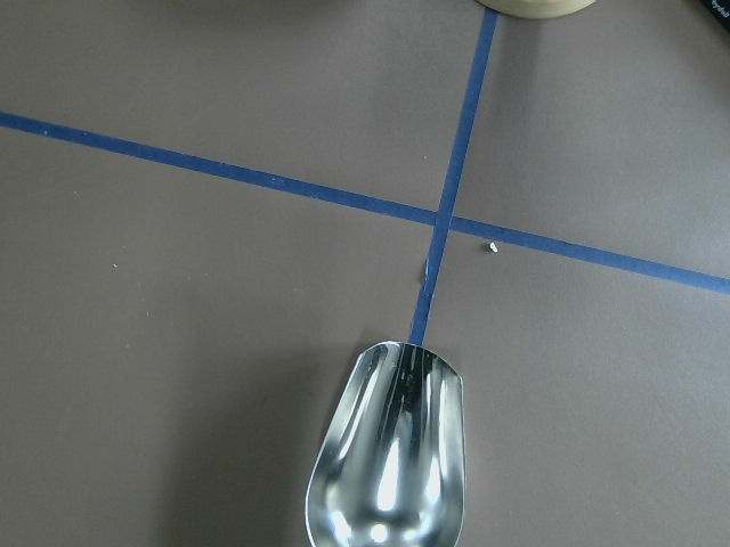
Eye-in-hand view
**i need the depth for the surface at <243, 161>
(a) 0.172m
(b) 0.372m**
b

**Estimate the distance from the camera to the surface at <175, 470>.
(a) 0.184m
(b) 0.049m
(c) 0.356m
(d) 0.095m**
c

**How far does the camera sit from the surface at <455, 331>?
(a) 0.366m
(b) 1.586m
(c) 0.176m
(d) 0.762m**
a

**How far from the camera would you say the surface at <200, 144> is?
(a) 0.195m
(b) 0.372m
(c) 0.102m**
b

**Say the depth of the surface at <608, 112>.
(a) 0.216m
(b) 0.664m
(c) 0.378m**
c

**Tell me if the surface at <256, 456> is beyond 0.9m from the camera.
(a) No
(b) Yes**
a

**0.6m: is the surface at <189, 403> farther than that from the camera?
(a) No
(b) Yes**
a

